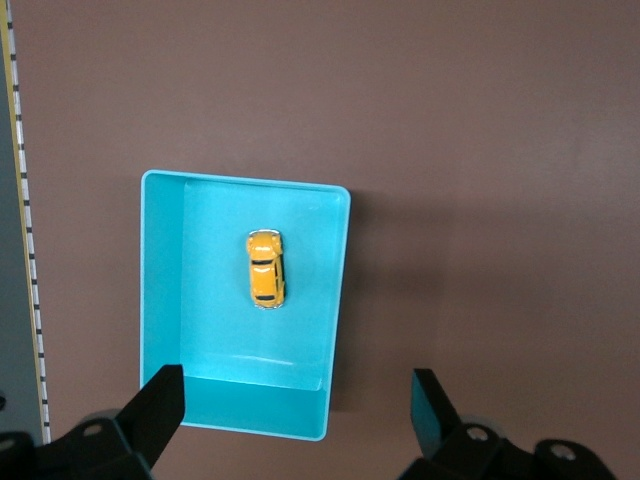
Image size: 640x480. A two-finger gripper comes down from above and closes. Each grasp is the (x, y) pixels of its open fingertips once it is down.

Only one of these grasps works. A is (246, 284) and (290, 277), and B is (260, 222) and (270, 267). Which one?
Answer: A

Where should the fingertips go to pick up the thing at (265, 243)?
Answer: [[246, 270], [290, 268]]

